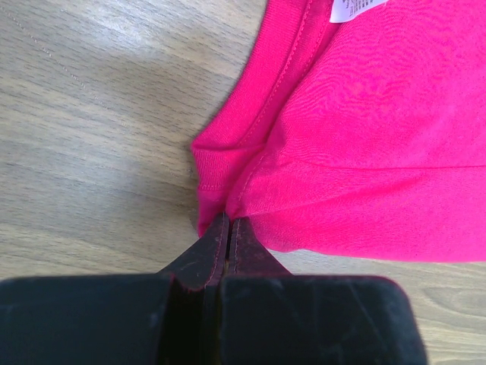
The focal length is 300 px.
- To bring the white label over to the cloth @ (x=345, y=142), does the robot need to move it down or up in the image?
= down
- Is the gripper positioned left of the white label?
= Yes.
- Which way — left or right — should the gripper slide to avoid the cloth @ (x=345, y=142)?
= left
